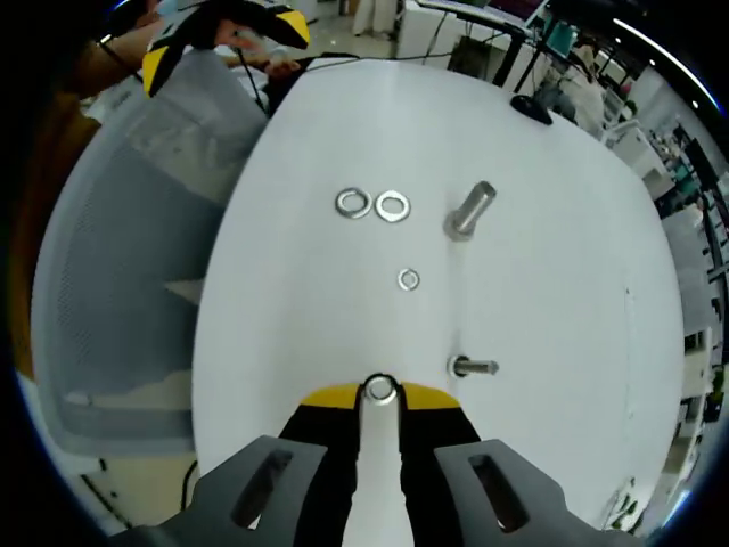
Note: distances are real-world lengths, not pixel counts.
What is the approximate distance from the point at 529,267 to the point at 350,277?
187 millimetres

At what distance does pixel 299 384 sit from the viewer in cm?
17.4

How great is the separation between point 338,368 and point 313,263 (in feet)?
0.299

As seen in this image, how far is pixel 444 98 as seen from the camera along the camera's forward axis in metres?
0.312

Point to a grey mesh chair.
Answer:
(127, 228)

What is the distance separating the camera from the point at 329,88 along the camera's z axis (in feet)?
0.992

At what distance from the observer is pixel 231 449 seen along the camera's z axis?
0.485 ft

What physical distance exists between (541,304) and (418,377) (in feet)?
0.499

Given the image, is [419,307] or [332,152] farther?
[332,152]

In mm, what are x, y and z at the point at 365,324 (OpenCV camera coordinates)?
(-6, 37, 193)

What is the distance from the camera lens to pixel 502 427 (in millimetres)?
169

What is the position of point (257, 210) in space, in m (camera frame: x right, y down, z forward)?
(-0.117, -0.069, 0.221)

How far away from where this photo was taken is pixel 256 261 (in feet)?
0.668

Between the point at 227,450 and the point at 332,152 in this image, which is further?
the point at 332,152

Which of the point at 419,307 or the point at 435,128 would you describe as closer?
the point at 419,307

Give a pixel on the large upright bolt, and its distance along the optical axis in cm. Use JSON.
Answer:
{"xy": [469, 210], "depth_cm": 18.6}

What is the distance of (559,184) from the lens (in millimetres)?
273

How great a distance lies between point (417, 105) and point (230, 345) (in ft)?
1.287

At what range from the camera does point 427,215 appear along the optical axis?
0.228 metres

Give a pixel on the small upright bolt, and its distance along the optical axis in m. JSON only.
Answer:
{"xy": [473, 367], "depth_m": 0.153}
